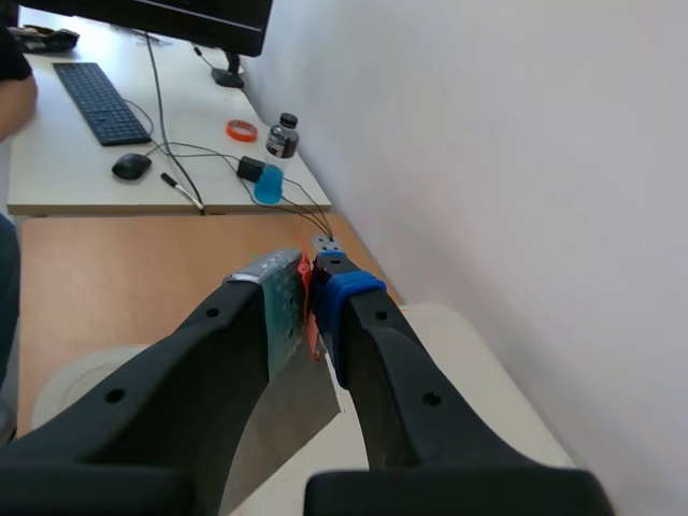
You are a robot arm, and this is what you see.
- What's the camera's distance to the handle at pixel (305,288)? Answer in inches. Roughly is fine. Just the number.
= 5
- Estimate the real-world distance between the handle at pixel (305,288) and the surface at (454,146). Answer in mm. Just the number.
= 732
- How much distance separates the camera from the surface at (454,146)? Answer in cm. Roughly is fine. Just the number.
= 79
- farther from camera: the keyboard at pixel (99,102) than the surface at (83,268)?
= Yes.
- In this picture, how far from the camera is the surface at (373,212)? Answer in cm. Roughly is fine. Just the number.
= 101
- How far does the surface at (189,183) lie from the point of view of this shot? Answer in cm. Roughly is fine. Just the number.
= 97
